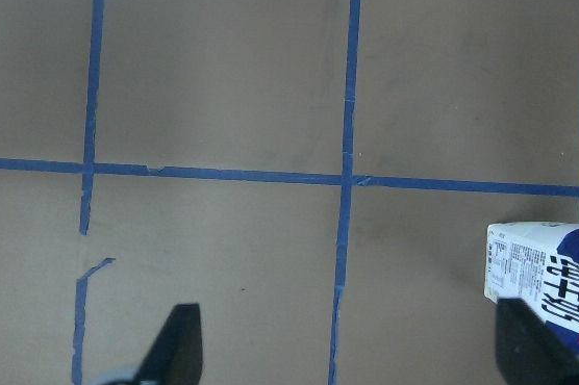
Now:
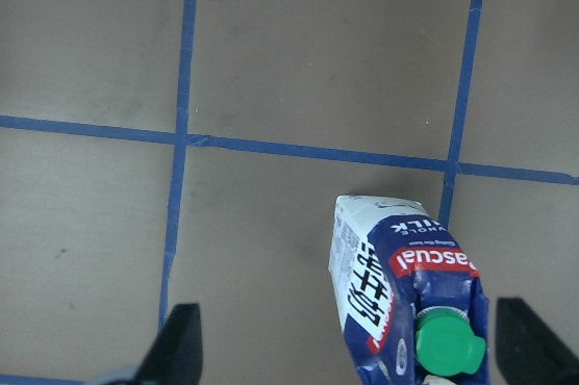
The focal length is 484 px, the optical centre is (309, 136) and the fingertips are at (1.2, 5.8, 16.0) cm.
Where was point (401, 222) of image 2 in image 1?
out of view
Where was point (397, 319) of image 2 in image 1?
out of view
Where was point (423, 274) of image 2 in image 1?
out of view
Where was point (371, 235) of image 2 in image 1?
[562, 248]
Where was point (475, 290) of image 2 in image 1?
out of view
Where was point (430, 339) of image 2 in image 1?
out of view
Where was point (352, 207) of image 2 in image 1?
[516, 230]
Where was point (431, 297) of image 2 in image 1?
out of view
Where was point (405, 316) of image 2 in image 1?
out of view
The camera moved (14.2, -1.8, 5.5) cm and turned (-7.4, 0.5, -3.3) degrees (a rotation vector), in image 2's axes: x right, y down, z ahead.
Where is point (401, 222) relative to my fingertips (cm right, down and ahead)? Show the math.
Same point in image 1: out of view, so can't triangulate
Depth ≈ 30.6 cm
Right of the camera = (x − centre x) × depth / focal length = (401 − 309) × 30.6 / 484 = 5.8 cm
Down from the camera = (y − centre y) × depth / focal length = (222 − 136) × 30.6 / 484 = 5.4 cm
From the fingertips = (right, down, depth) − fingertips = (5.8, 5.4, 30.6) − (1.2, 5.8, 16.0) = (4.6, -0.4, 14.6) cm
Between the fingers? no
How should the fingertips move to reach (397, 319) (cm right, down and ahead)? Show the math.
Same point in image 1: out of view, so can't triangulate
Depth ≈ 26.2 cm
Right of the camera = (x − centre x) × depth / focal length = (397 − 309) × 26.2 / 484 = 4.8 cm
Down from the camera = (y − centre y) × depth / focal length = (319 − 136) × 26.2 / 484 = 9.9 cm
From the fingertips = (right, down, depth) − fingertips = (4.8, 9.9, 26.2) − (1.2, 5.8, 16.0) = (3.6, 4.1, 10.2) cm
Between the fingers? no
